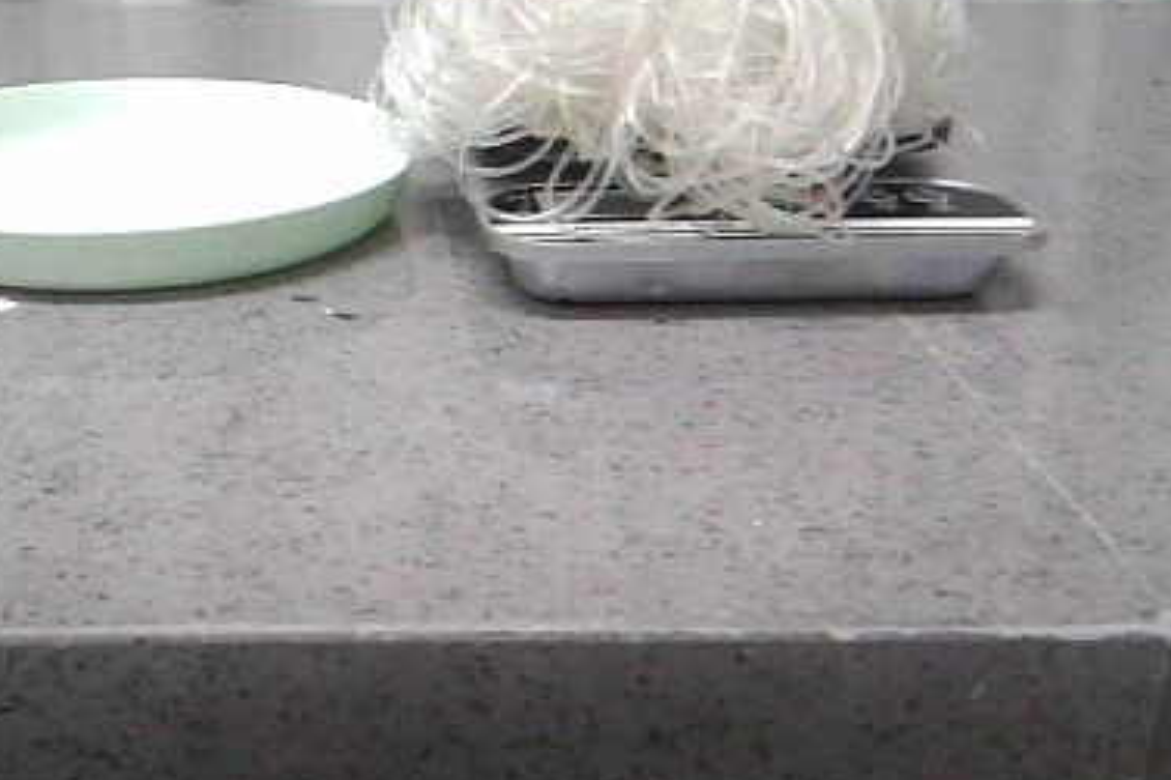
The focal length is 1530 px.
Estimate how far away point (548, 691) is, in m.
0.263
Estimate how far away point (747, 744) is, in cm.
26.7
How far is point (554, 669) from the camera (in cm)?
26.1
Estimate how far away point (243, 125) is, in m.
0.554
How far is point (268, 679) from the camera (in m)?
0.262
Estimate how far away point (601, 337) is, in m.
0.392
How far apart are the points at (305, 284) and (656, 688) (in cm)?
19.7
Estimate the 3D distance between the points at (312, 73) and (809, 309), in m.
0.545
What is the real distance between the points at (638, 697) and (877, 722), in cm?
4.3
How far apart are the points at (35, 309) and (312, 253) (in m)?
0.078
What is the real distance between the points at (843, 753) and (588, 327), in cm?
15.3
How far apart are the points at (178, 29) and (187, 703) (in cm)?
65.0
